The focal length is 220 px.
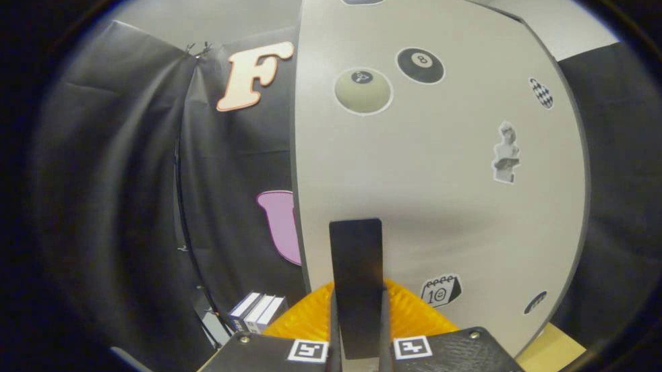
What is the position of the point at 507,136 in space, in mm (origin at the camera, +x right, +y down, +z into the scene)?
(162, -57, 152)

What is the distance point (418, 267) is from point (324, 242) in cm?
8.0

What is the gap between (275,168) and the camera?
0.641 metres

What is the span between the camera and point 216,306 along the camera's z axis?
25.62 inches

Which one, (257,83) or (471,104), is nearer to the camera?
(471,104)

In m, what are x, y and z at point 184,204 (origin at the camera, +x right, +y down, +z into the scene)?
(-0.533, 0.067, 0.669)

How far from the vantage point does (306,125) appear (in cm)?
15.3

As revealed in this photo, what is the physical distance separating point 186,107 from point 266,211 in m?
0.583

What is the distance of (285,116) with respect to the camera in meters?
0.629

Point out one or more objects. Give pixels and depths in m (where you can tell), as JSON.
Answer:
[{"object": "light wooden bench", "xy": [553, 348]}, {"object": "pale grey sticker-covered cabinet door", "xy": [449, 199], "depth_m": 0.155}]

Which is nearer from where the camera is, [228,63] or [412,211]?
[412,211]

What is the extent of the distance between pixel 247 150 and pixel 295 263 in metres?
0.427

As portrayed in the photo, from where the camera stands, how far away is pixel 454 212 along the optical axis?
0.508 ft

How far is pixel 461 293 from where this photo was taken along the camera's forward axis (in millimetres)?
156

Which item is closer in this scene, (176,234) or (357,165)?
(357,165)

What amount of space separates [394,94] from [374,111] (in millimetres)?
25

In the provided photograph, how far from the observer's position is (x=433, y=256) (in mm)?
156

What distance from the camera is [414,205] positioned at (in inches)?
6.11
